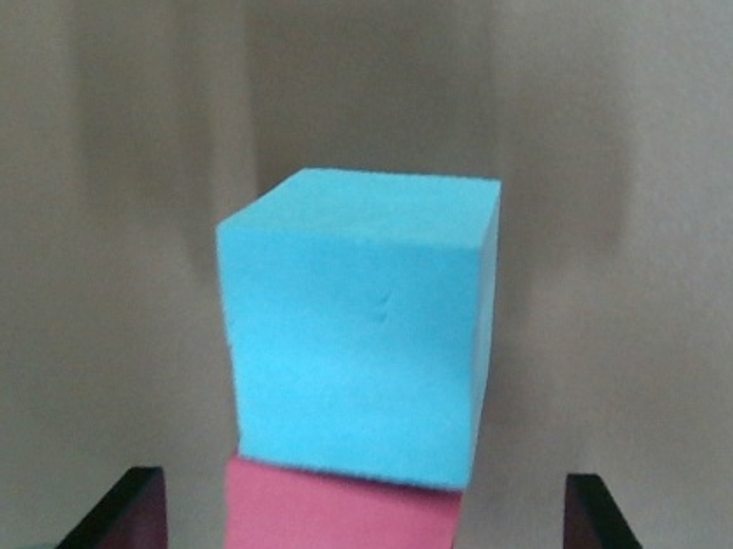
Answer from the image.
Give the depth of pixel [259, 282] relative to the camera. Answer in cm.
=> The camera sees pixel [259, 282] at a depth of 14.3cm.
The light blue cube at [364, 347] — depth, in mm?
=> Measured from the camera, the light blue cube at [364, 347] is 142mm away.
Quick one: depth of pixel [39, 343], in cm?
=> The camera sees pixel [39, 343] at a depth of 25.1cm.
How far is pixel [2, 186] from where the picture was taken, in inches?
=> The camera is separated from pixel [2, 186] by 9.1in.
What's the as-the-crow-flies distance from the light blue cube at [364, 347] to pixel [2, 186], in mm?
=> distance from the light blue cube at [364, 347] to pixel [2, 186] is roughly 156mm
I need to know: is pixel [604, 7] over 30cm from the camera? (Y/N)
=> N
